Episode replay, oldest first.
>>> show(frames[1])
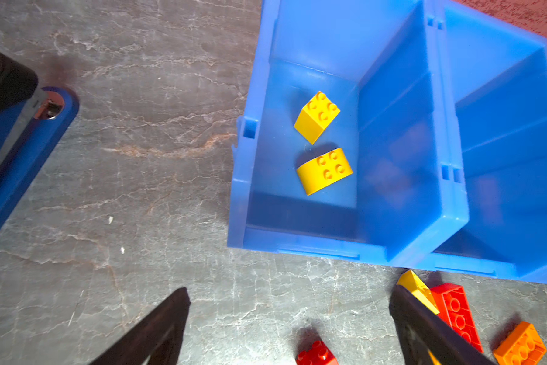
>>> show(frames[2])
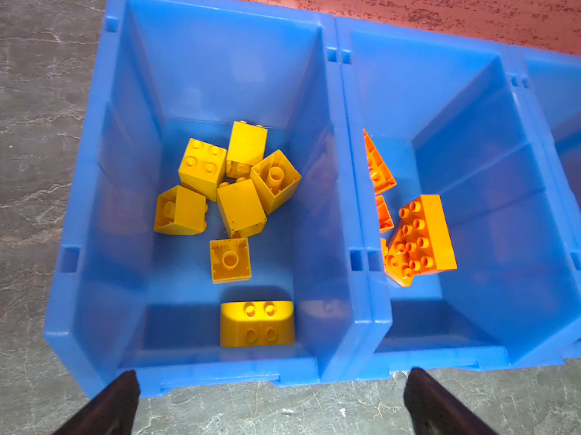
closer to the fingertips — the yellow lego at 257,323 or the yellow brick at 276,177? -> yellow lego
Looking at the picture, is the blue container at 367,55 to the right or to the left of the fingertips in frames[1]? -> right
